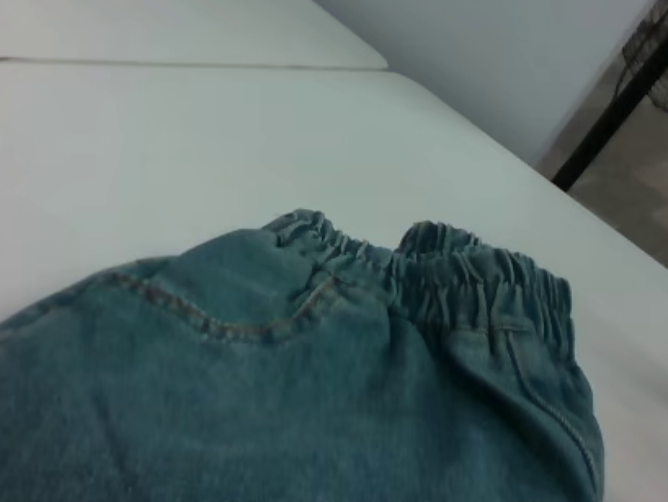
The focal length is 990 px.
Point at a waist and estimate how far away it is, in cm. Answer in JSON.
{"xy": [469, 285], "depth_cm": 40.4}
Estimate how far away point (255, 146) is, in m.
0.59
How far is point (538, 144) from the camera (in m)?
0.90
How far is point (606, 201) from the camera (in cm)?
359.9
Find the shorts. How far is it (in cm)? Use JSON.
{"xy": [265, 460], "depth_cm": 30.1}
